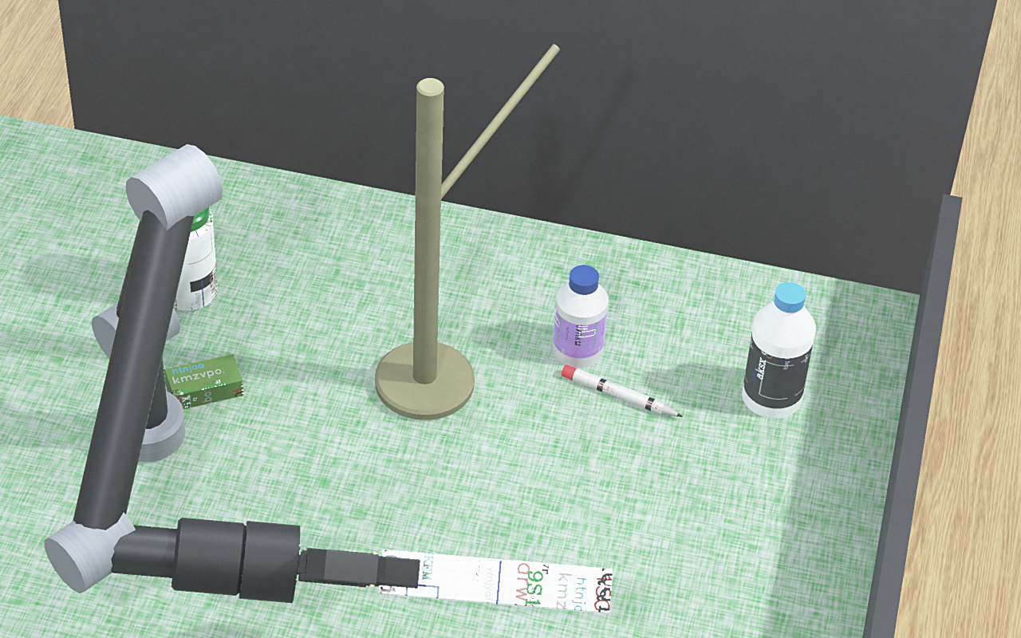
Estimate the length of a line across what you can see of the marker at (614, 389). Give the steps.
Physical span ~ 13.3 cm
Edges: (562, 369), (682, 416)
Span in the image = sqrt((682 - 562)**2 + (416 - 369)**2) = 129 px
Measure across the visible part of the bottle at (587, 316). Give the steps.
Physical span ~ 5.2 cm
Edges: (555, 314), (606, 318)
Span in the image = sqrt((606 - 555)**2 + (318 - 314)**2) = 51 px
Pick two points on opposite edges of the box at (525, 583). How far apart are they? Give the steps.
Physical span ~ 16.7 cm
Edges: (419, 575), (610, 591)
Span in the image = sqrt((610 - 419)**2 + (591 - 575)**2) = 192 px
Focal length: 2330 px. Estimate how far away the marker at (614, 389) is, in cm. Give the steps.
Distance from the camera = focal length * physical span / span in the image = 2330 * 13.3 / 129 = 240.2 cm
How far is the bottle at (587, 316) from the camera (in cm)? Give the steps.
Distance from the camera = focal length * physical span / span in the image = 2330 * 5.2 / 51 = 237.6 cm
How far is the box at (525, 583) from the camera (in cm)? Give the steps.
Distance from the camera = focal length * physical span / span in the image = 2330 * 16.7 / 192 = 202.7 cm
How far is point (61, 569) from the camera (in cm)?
200.3
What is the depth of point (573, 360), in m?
2.40
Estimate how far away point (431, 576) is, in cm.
203.2
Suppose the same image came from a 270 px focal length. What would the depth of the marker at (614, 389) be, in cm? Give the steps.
Distance from the camera = focal length * physical span / span in the image = 270 * 13.3 / 129 = 27.8 cm
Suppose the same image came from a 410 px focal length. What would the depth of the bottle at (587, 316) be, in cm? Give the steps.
Distance from the camera = focal length * physical span / span in the image = 410 * 5.2 / 51 = 41.8 cm
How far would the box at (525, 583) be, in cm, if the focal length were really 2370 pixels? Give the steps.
Distance from the camera = focal length * physical span / span in the image = 2370 * 16.7 / 192 = 206.1 cm
